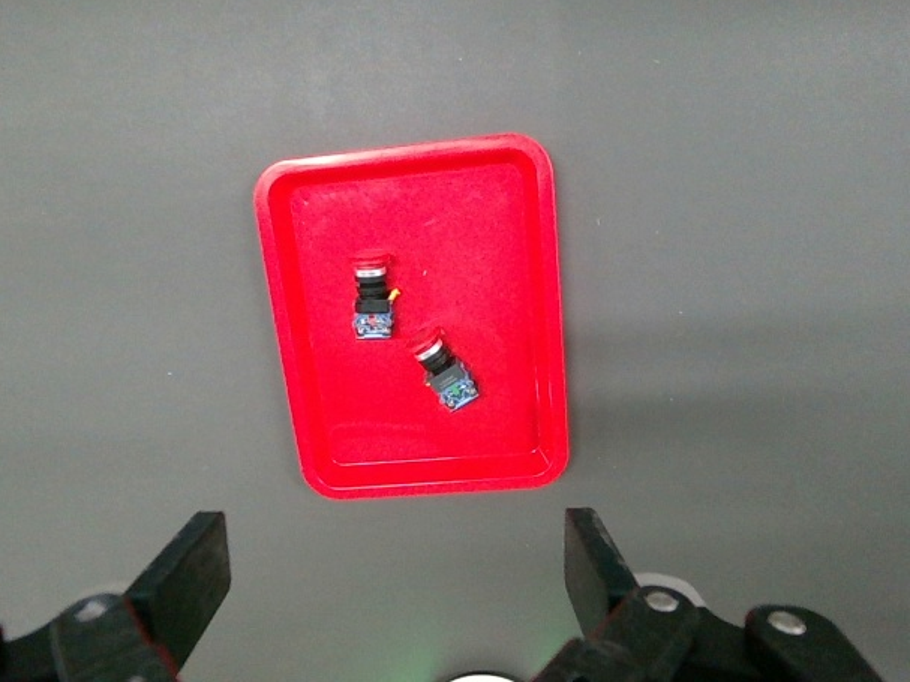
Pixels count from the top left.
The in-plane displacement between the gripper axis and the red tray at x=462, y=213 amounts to 35 mm right and 135 mm up.
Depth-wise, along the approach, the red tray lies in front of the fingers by 387 mm.
